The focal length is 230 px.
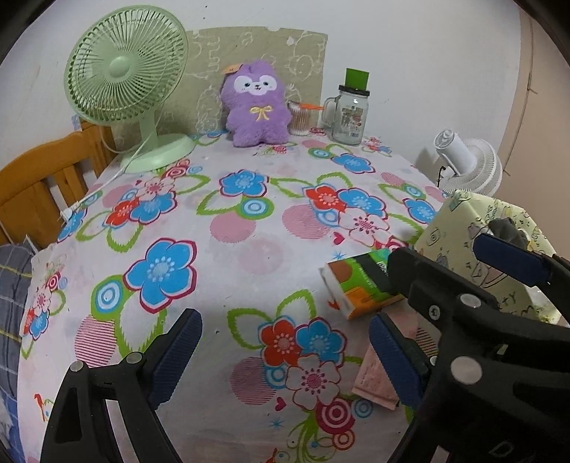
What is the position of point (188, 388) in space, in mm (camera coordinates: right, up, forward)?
(-71, -113, 125)

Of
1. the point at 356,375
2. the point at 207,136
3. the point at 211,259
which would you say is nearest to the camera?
the point at 356,375

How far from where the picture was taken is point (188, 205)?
0.286 metres

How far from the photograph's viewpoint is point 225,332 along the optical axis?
0.164m

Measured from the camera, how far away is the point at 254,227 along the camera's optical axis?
258 millimetres

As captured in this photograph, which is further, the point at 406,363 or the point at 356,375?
the point at 356,375

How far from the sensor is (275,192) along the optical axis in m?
0.314

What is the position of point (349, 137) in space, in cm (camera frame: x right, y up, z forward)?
(14.7, 21.8, 47.7)

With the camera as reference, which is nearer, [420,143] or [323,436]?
[323,436]

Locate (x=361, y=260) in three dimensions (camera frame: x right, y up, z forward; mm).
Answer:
(69, -25, 199)

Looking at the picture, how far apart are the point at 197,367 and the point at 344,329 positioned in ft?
0.397

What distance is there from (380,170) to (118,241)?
447 millimetres

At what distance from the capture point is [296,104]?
48.1 centimetres

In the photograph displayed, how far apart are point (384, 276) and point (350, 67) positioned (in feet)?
1.909

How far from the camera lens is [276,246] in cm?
23.7

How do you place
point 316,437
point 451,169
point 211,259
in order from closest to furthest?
point 316,437, point 211,259, point 451,169

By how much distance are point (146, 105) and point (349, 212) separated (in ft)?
1.172

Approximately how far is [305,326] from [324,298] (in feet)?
0.108

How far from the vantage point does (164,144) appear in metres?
0.407

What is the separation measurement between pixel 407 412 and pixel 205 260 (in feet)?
0.754

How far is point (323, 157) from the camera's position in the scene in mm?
419

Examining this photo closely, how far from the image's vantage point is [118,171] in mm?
371

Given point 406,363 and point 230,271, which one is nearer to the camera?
point 406,363
